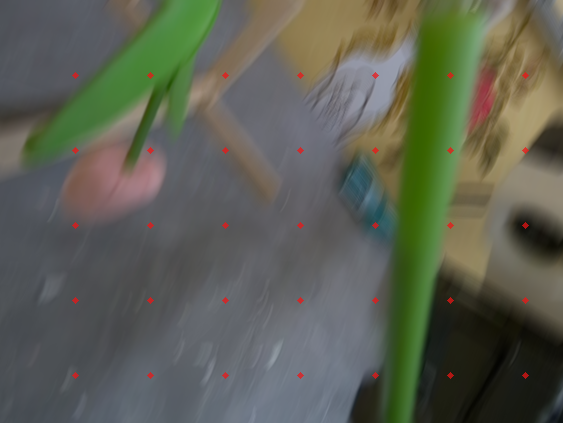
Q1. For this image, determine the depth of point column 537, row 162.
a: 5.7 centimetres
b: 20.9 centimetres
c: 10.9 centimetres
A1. c

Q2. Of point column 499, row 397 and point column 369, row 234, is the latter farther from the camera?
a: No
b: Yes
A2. b

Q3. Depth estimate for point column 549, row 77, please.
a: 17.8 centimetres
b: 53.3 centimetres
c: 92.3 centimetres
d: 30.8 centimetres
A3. b

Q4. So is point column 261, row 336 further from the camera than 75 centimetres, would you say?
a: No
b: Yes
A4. a

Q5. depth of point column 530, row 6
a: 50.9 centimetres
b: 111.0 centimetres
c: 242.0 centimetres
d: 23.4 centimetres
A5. a

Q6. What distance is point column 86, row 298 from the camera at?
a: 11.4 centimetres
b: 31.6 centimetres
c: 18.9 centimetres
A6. b

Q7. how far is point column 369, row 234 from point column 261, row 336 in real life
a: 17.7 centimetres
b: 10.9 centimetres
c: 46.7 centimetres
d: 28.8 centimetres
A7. d

